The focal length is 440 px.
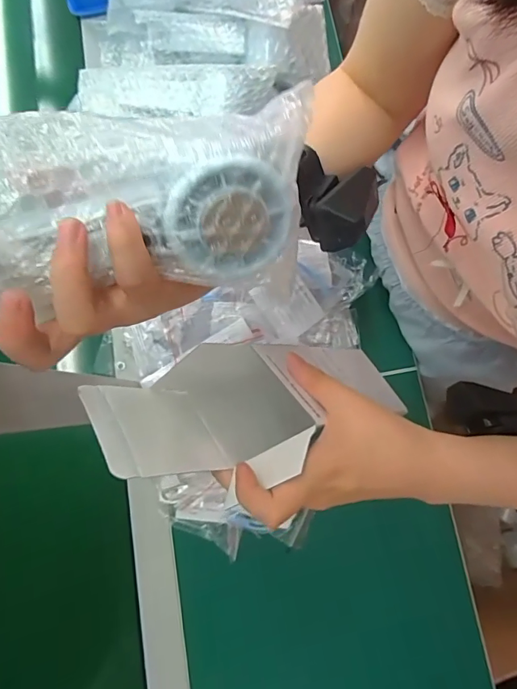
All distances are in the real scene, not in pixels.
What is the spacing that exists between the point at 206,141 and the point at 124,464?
0.165m

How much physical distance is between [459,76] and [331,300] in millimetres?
291

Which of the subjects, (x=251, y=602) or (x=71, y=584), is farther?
(x=71, y=584)

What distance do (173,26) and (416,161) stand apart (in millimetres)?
275

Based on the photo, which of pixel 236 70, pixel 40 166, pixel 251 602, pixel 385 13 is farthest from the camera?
pixel 251 602

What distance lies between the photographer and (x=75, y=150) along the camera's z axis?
0.573 ft

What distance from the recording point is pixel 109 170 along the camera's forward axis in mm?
173

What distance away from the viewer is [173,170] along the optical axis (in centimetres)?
17.2

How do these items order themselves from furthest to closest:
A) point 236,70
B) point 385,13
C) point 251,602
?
point 251,602
point 236,70
point 385,13

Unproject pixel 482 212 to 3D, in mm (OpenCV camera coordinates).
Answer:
(117, -70, 219)

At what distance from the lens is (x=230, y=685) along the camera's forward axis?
0.514m

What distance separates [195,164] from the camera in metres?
0.172

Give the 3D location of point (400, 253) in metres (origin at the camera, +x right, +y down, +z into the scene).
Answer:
(0.132, -0.088, 0.397)

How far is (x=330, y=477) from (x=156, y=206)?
0.561 feet

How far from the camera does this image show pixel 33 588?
63.1 cm

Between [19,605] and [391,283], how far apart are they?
616 mm

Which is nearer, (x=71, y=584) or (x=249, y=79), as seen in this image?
(x=249, y=79)

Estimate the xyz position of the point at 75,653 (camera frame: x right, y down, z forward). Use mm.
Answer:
(-225, 379, 603)

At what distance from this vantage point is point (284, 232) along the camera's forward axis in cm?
19.8

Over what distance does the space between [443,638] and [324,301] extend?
1.307ft

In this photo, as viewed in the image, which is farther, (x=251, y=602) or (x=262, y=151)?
(x=251, y=602)

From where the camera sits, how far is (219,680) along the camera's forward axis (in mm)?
519

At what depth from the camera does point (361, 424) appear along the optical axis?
0.875 ft
